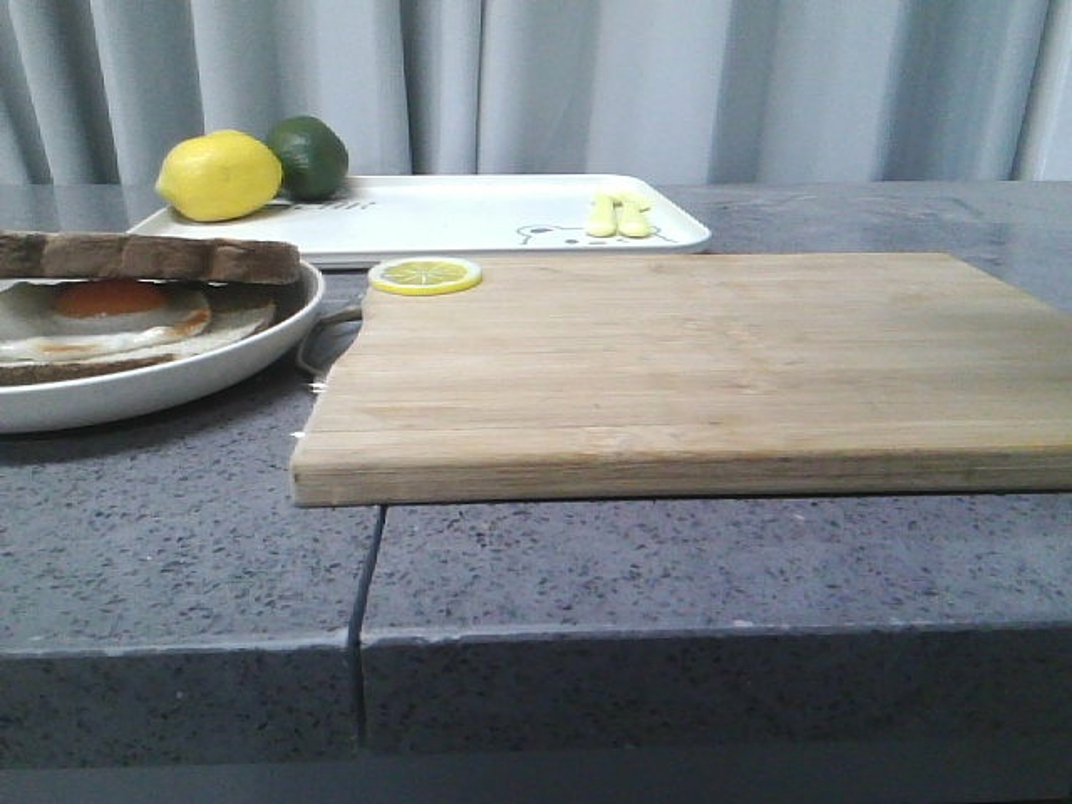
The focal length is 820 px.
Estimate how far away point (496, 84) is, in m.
0.759
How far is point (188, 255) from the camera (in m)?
0.331
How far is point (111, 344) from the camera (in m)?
0.325
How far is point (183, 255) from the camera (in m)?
0.330
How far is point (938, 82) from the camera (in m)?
0.850
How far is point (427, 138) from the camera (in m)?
0.801
